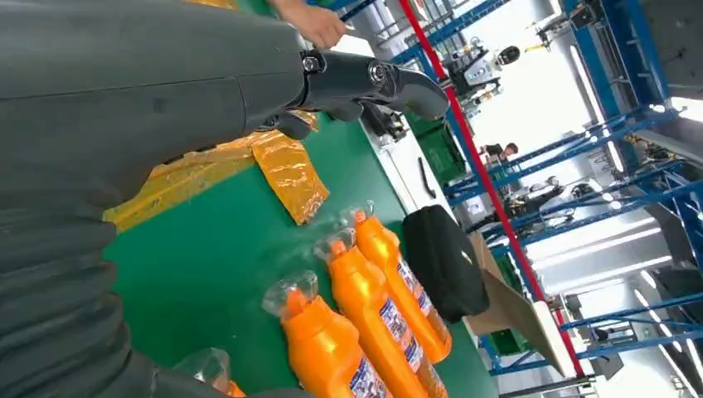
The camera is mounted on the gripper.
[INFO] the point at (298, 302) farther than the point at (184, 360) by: 0.085 m
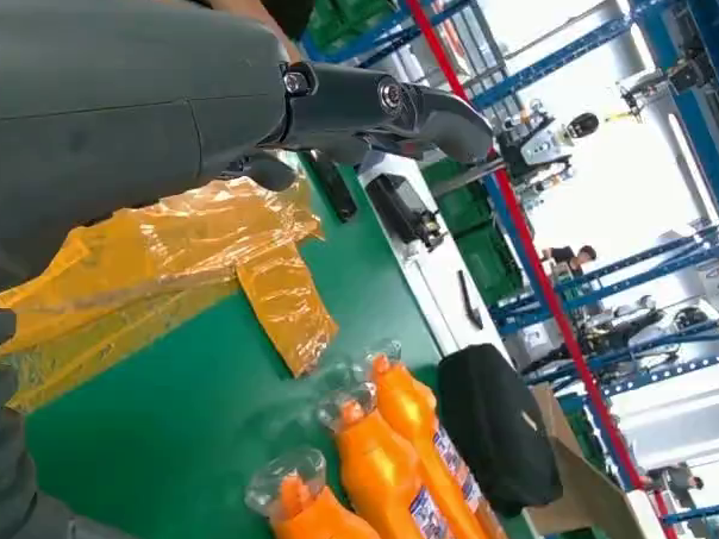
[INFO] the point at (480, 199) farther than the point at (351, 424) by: 1.931 m
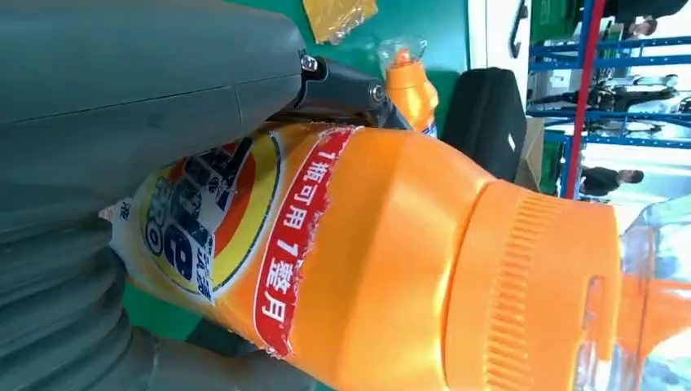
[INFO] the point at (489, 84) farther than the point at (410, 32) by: 0.102 m
